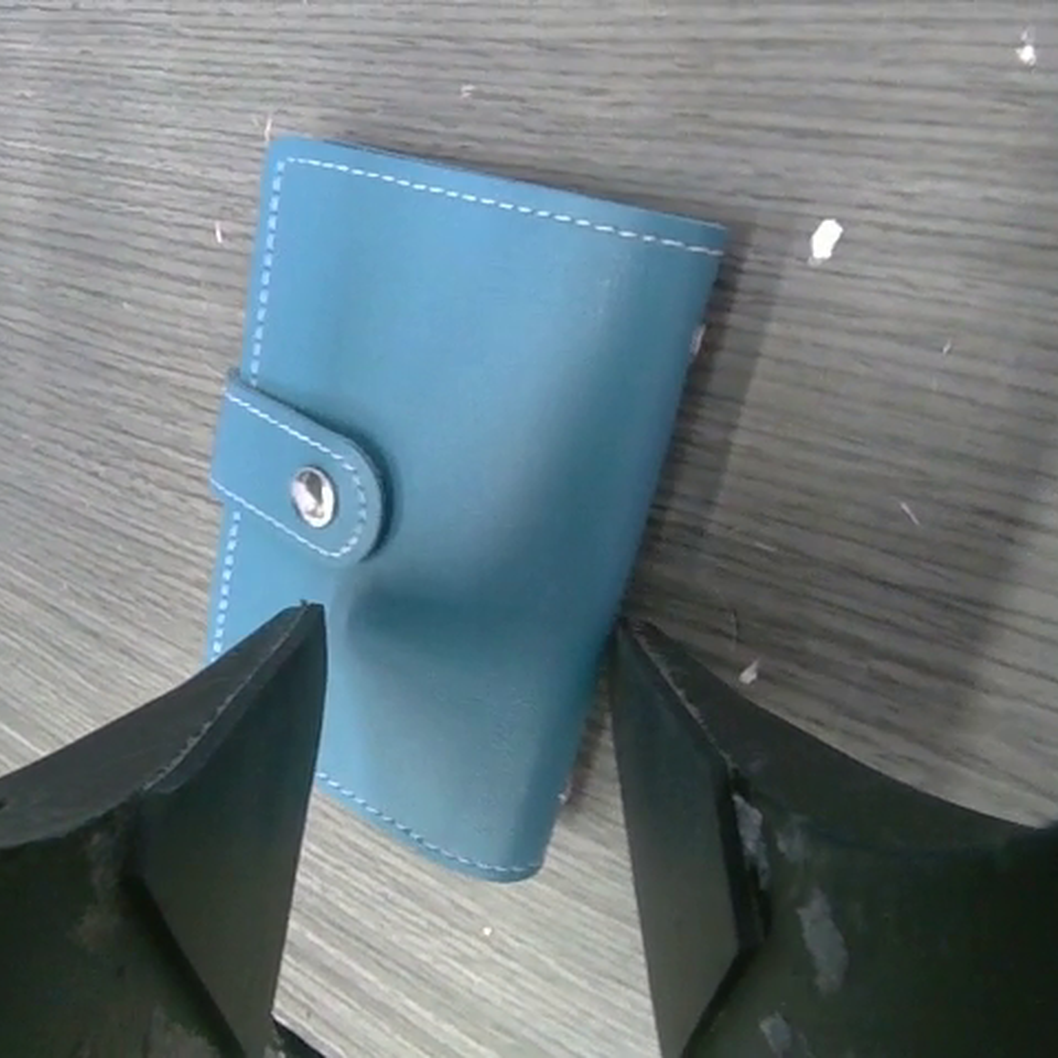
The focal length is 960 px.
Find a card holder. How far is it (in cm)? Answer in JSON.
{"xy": [474, 318], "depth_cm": 13.2}
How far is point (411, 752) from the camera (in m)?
0.154
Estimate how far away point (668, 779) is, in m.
0.109
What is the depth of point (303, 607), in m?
0.148
